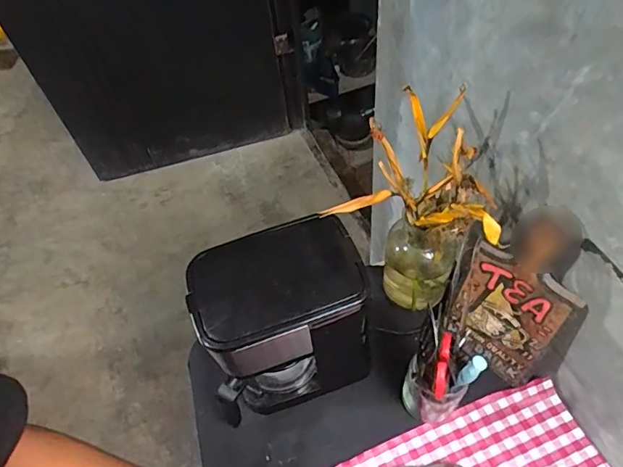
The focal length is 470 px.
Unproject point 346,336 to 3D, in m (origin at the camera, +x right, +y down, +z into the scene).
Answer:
(0.051, 0.150, 0.687)

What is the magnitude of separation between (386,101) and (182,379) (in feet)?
3.529

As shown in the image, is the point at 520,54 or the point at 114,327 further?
the point at 114,327

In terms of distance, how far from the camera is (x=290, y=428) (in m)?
0.683

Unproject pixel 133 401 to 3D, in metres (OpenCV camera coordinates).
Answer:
(-0.557, 0.524, 1.470)

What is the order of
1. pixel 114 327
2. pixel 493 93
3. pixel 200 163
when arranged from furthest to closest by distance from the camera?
pixel 200 163 > pixel 114 327 > pixel 493 93

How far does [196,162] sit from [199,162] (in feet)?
0.060

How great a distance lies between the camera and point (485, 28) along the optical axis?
55.6cm

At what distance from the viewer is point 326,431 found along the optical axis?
0.677 metres

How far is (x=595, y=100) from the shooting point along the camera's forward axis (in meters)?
0.446

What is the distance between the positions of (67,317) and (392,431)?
4.678ft

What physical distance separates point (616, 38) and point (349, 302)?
0.346m

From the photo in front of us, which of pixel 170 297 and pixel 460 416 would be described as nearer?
pixel 460 416

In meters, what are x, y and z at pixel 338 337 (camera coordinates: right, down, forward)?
(0.039, 0.152, 0.686)

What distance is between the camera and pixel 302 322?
51.3cm

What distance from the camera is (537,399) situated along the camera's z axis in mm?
682

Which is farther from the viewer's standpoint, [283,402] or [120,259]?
[120,259]

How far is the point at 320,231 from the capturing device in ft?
1.926

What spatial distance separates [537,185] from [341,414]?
414mm

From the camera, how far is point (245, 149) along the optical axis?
7.189ft

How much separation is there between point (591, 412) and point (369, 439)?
0.963ft

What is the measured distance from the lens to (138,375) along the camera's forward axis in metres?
1.525

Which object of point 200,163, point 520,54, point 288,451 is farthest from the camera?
point 200,163
